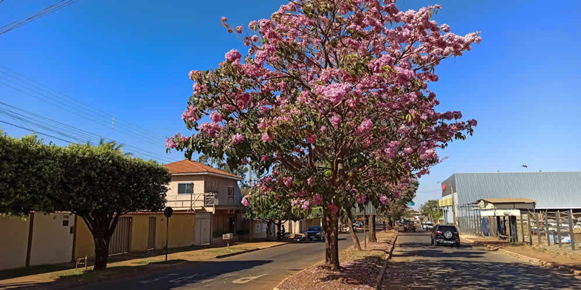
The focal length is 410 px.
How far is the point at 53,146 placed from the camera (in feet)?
48.2

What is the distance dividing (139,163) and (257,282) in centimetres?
793

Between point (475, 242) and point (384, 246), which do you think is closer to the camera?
point (384, 246)

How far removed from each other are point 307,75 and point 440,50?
12.0 feet

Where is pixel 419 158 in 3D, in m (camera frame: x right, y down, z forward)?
(3.33, 0.34, 10.47)

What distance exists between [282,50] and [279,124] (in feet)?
7.41

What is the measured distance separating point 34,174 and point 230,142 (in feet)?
27.2

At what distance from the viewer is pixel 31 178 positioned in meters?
13.3

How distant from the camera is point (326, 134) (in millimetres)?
10914

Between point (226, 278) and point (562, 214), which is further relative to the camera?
point (562, 214)

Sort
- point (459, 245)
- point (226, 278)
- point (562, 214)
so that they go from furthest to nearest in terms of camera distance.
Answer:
point (562, 214) → point (459, 245) → point (226, 278)

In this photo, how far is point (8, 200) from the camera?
1266 centimetres

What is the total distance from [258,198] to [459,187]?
61364 millimetres

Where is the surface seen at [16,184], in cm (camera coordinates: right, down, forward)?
(-866, 126, 1285)

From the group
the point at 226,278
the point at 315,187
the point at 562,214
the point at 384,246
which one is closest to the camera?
the point at 315,187

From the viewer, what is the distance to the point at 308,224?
220 ft

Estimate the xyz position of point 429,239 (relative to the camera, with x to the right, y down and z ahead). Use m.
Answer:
(14.02, 9.57, 40.94)

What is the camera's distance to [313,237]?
142 feet

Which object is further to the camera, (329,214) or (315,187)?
(329,214)

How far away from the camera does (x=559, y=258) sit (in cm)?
1905

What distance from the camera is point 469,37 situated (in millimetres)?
10039

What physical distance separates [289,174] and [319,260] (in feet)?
38.8

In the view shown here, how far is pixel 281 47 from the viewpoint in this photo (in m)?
9.93
